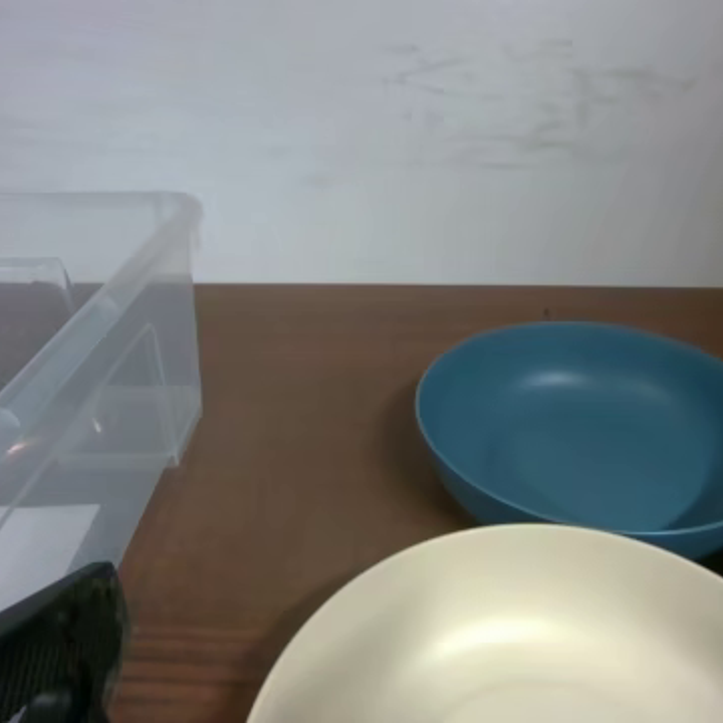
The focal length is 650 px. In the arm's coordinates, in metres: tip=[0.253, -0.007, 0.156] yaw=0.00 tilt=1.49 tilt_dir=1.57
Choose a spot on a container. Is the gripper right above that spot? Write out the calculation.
Container: pixel (5, 392)
Spot straight below the gripper: below the picture
Gap right in the picture ≈ -0.140 m
Gap up in the picture ≈ 0.111 m
Picture right, in the arm's axes = (cos(yaw), sin(yaw)) = (cos(0.00), sin(0.00)) = (1.000, 0.000)
Picture up, in the arm's axes = (-sin(yaw), cos(yaw)) = (0.000, 1.000)
Move = gap right × picture right + gap up × picture up = -0.140 × (1.000, 0.000) + 0.111 × (0.000, 1.000) = (-0.140, 0.111) m
Goal = tip + move = (0.253, -0.007) + (-0.140, 0.111) = (0.113, 0.104) m
Length of the move = √((-0.140)² + 0.111²) = 0.179 m
Lined up (within 0.02 m)? 0.179 ≥ 0.02, so no
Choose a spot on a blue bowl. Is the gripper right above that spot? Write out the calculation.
Blue bowl: pixel (597, 428)
Spot straight below the gripper: below the picture
Gap right in the picture ≈ 0.103 m
Gap up in the picture ≈ 0.277 m
Picture right, in the arm's axes = (cos(yaw), sin(yaw)) = (cos(0.00), sin(0.00)) = (1.000, 0.000)
Picture up, in the arm's axes = (-sin(yaw), cos(yaw)) = (0.000, 1.000)
Move = gap right × picture right + gap up × picture up = 0.103 × (1.000, 0.000) + 0.277 × (0.000, 1.000) = (0.103, 0.277) m
Goal = tip + move = (0.253, -0.007) + (0.103, 0.277) = (0.356, 0.270) m
Length of the move = √(0.103² + 0.277²) = 0.296 m
Lined up (within 0.02 m)? 0.296 ≥ 0.02, so no
